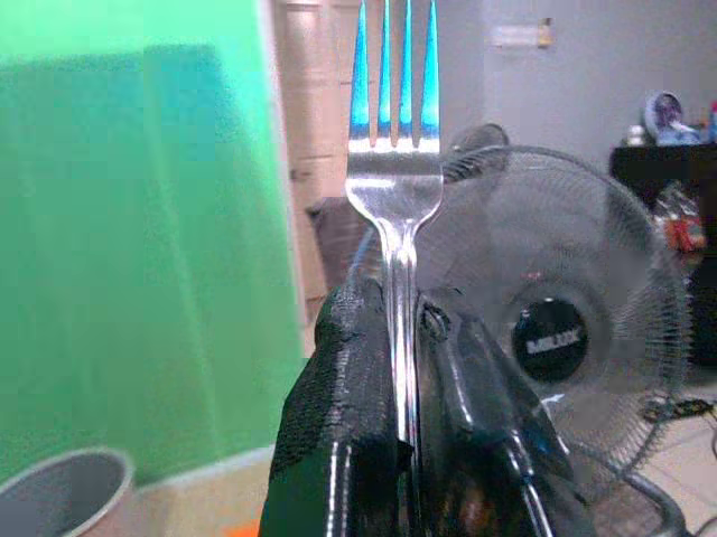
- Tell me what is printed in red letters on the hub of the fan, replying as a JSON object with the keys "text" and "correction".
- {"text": "MILUX", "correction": "The letters are white, not red."}
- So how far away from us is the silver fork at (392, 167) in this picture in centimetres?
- Looking through the camera, the silver fork at (392, 167) is about 11 centimetres away.
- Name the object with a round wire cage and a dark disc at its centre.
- An electric fan
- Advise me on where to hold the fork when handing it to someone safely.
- By the middle, tines facing away from them
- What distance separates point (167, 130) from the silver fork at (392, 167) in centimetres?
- The distance from point (167, 130) to the silver fork at (392, 167) is 28 centimetres.
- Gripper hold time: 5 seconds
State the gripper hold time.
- 5 seconds
